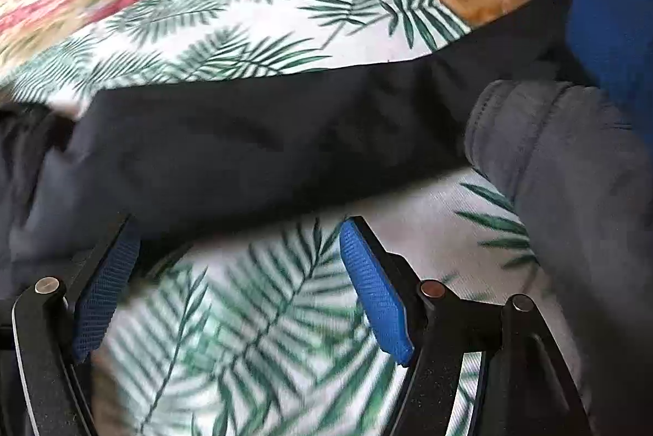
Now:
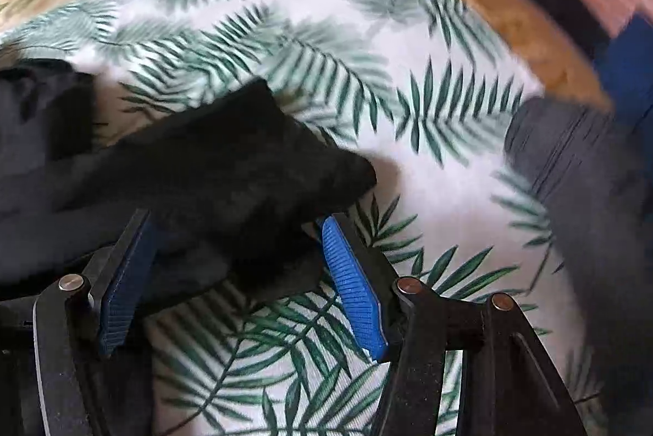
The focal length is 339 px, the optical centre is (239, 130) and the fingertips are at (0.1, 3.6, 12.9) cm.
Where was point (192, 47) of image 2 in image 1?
[156, 78]
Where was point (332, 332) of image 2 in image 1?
[261, 363]
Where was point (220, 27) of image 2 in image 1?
[183, 56]
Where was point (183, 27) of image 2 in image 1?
[151, 59]
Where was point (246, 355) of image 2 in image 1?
[177, 383]
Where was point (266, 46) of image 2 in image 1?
[223, 70]
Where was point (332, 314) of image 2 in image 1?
[263, 344]
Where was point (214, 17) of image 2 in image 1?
[179, 46]
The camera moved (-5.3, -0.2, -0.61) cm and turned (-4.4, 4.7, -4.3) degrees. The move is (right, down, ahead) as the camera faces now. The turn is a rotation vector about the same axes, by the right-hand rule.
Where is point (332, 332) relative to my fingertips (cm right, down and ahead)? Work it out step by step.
Same point in image 1: (261, 363)
Lens distortion: too large to triangulate
Depth ≈ 14.0 cm
Right of the camera ≈ 4.5 cm
Down from the camera ≈ 9.9 cm
From the fingertips = (right, down, depth) − fingertips = (4.5, 9.9, 14.0) − (0.1, 3.6, 12.9) = (4.4, 6.3, 1.1) cm
If I closed now, would that point be between the fingertips? no
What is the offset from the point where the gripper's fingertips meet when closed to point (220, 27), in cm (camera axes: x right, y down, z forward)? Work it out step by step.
Same point in image 1: (183, 56)
Lens distortion: small
With the camera's turn undone = (183, 56) rotated by (4.4, -4.7, 4.3) degrees = (159, 21)
Disparity in x = 159 − 220 = -61 px
Pixels from centre = 159 − 239 = -80 px
Depth = (focal length × move right − pixels from centre × move ahead) ÷ disparity = (339 × (-5.3) − (-80) × (-0.61)) ÷ (-61) = (-1796.7 − 48.8) ÷ (-61) = -1845.5 ÷ (-61) = 30.3 cm
Right of the camera ≈ -1.8 cm
Down from the camera ≈ -9.5 cm
From the fingertips = (right, down, depth) − fingertips = (-1.8, -9.5, 30.3) − (0.1, 3.6, 12.9) = (-1.9, -13.1, 17.4) cm
If I closed now, would that point be between the fingertips? no
